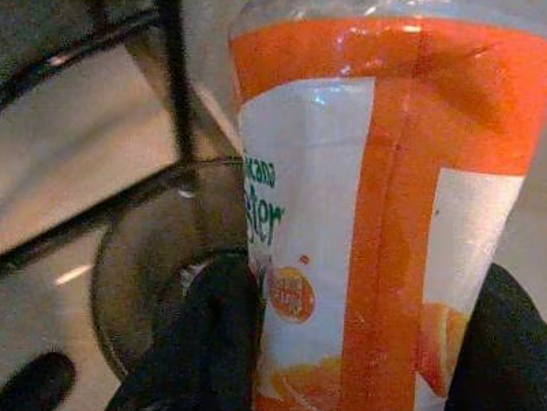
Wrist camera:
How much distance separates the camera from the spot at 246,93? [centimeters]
That's 7.1 cm.

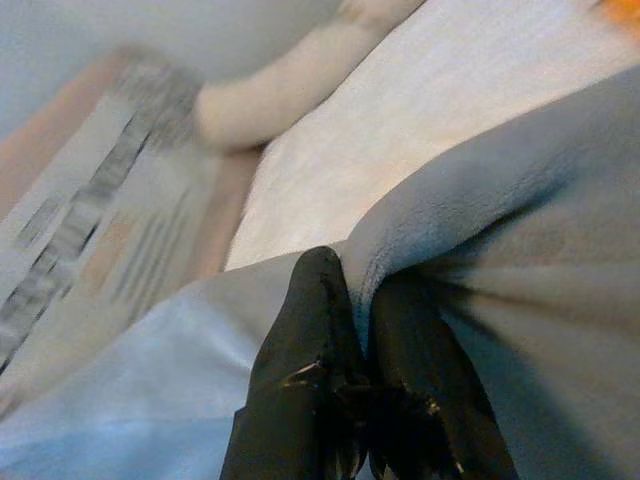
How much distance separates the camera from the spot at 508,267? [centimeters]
That's 8.6 cm.

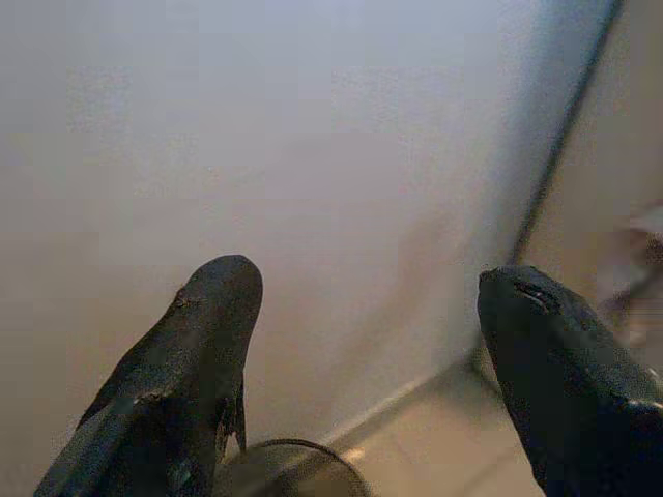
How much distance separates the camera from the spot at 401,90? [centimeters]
That's 33.7 cm.

